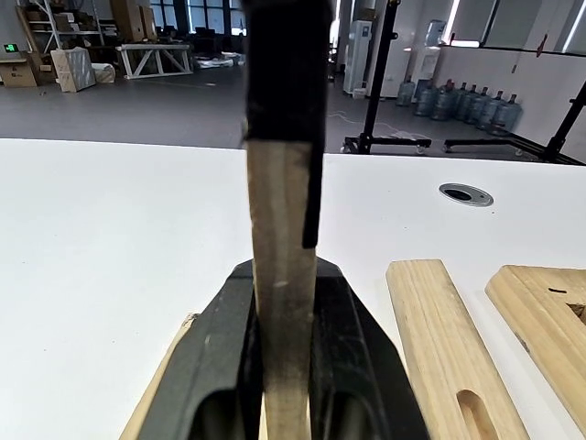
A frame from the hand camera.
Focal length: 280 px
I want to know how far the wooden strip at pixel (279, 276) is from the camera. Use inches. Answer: 2.3 in.
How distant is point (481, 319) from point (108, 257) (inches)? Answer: 11.0 in.
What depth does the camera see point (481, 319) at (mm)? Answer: 187 mm.
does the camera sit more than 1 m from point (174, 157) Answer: No.
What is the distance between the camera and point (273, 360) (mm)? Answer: 68 mm.
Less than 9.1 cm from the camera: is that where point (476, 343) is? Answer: No.
